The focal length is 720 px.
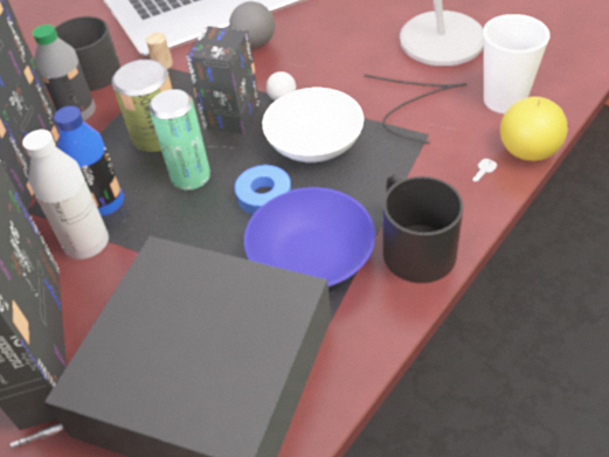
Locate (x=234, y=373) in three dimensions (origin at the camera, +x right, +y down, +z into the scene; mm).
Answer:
(-67, 139, 695)

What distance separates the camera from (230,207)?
94.2 cm

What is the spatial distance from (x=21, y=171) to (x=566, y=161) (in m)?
1.427

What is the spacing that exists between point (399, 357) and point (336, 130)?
0.368 meters

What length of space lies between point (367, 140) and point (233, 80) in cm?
20.3

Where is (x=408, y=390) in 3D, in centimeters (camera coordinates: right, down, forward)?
(21.6, 33.8, 150.6)

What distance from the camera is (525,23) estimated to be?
98.0 cm

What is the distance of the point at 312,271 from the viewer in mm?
860

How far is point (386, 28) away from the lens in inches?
46.28

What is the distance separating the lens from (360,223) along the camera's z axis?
0.875m

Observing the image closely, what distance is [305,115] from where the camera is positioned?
1033 mm

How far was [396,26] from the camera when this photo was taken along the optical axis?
1.178 meters

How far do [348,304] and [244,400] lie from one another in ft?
0.662

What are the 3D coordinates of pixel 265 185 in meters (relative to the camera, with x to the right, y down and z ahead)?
(-0.051, -0.058, 0.961)

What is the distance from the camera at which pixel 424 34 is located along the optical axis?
1127 mm

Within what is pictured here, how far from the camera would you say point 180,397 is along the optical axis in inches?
26.88

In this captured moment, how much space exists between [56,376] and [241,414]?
0.215 metres
